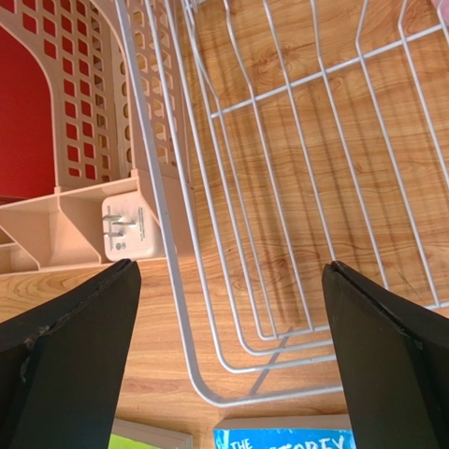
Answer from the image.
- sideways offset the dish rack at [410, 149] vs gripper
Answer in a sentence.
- The TCP must translate sideways to align with the dish rack at [410, 149], by 140 mm to the right.
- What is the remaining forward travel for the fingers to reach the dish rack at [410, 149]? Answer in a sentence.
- The approach depth from the fingertips to the dish rack at [410, 149] is about 160 mm.
